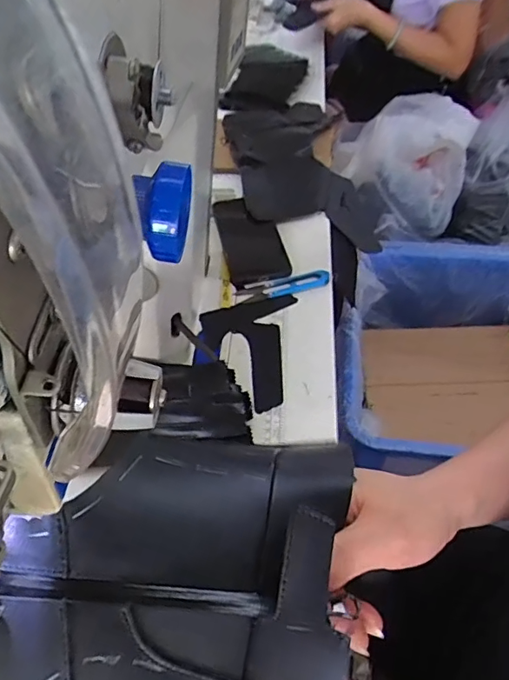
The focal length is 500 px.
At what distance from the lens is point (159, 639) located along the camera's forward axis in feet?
0.702

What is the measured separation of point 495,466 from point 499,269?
0.659 metres

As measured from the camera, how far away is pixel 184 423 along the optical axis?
0.464 metres

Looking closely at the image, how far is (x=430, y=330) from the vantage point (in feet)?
3.112

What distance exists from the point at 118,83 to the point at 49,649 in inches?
8.74

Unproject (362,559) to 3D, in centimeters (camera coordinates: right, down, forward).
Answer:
(5.2, 10.6, 24.2)

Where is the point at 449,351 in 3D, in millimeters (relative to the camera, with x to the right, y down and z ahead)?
(366, 22, 939)

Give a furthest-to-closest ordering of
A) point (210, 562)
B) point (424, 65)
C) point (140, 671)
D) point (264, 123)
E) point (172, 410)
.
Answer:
point (424, 65) > point (264, 123) > point (172, 410) > point (210, 562) > point (140, 671)

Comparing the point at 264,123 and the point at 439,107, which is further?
the point at 439,107

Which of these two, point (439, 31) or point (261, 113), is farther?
point (439, 31)

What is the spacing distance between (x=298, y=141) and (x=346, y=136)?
363mm

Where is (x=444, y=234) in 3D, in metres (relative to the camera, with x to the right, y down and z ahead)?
(0.393, -0.219, 1.035)

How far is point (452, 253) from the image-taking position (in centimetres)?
89.4

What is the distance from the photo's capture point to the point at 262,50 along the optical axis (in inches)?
40.72

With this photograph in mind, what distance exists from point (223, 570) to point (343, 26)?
3.797ft

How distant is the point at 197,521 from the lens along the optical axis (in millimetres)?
270

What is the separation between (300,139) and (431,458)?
510mm

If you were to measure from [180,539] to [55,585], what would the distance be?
0.067m

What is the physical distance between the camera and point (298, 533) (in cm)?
22.6

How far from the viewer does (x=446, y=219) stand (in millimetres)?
1013

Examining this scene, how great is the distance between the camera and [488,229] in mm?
1070

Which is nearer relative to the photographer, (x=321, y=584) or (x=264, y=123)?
(x=321, y=584)

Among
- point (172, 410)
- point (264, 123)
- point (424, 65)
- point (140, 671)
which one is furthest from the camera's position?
point (424, 65)
